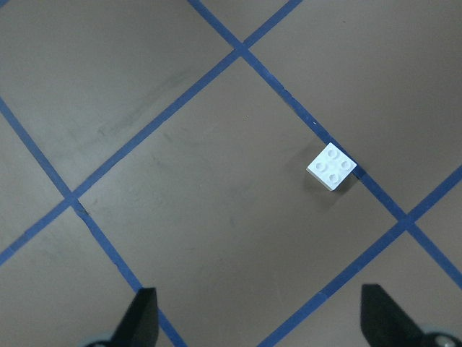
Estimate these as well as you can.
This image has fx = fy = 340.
Query: Is the resting white block at (x=330, y=166) less than 0.1 m from where the fingers end? True or false?
Result: false
